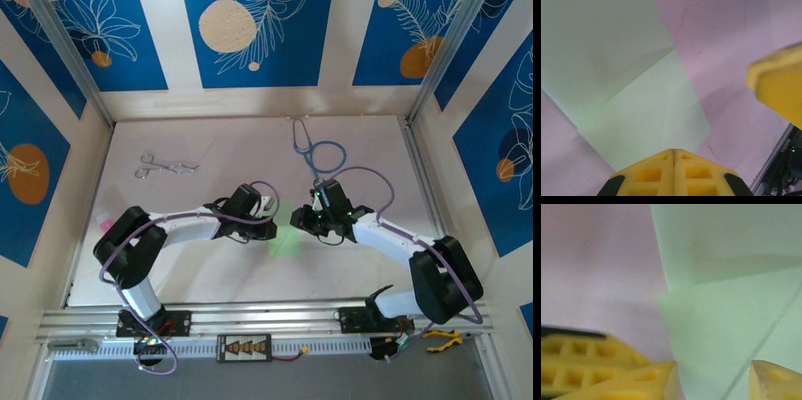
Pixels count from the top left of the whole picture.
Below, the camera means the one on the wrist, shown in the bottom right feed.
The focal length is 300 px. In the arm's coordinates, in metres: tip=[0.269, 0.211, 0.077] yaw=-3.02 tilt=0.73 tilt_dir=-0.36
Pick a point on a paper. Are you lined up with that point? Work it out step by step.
Paper: pixel (734, 238)
Spot straight below the gripper: (798, 322)
Offset right in the image ≈ -0.039 m
Offset up in the image ≈ 0.039 m
Image right, in the arm's axes = (cos(yaw), sin(yaw)) = (cos(-3.02), sin(-3.02)) = (-0.993, -0.121)
Image up, in the arm's axes = (-sin(yaw), cos(yaw)) = (0.121, -0.993)
Move = offset right * image right + offset up * image up = -0.039 * (-0.993, -0.121) + 0.039 * (0.121, -0.993) = (0.043, -0.034) m
New position = tip + move = (0.269, 0.211) + (0.043, -0.034) = (0.312, 0.177) m
Length of the move = sqrt(0.043^2 + (-0.034)^2) = 0.055 m
Lined up (within 0.02 m)? 0.055 >= 0.02, so no
